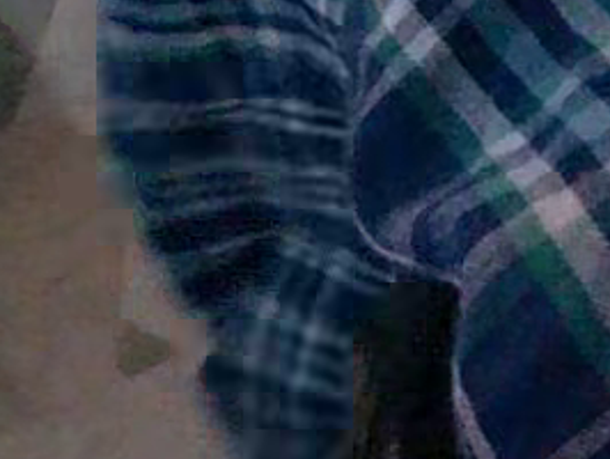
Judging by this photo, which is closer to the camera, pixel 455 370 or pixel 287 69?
pixel 455 370

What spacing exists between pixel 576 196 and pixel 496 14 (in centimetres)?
2.5

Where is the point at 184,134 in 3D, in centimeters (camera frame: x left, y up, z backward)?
(1.7, 1.4, -13.9)

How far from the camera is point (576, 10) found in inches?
3.09

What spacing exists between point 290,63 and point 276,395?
48 millimetres

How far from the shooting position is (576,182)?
6.5 cm

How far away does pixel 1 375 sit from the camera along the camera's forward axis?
808 millimetres

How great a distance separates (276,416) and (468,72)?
0.069 metres

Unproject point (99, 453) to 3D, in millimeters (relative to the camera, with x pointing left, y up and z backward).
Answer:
(163, -180, -761)

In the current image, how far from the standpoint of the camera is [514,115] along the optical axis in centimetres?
8.0

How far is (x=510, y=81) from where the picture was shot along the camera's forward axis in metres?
0.081

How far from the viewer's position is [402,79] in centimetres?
8.8

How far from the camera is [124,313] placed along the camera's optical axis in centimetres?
84.4

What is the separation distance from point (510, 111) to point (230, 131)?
0.063 metres

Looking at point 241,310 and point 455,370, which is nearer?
point 455,370

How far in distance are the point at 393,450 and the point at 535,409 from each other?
0.010 meters

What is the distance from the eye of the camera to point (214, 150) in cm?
13.9

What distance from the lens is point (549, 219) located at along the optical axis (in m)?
0.064

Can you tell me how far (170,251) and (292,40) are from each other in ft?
0.128

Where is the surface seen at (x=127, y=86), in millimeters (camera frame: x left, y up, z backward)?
(25, 21, -138)
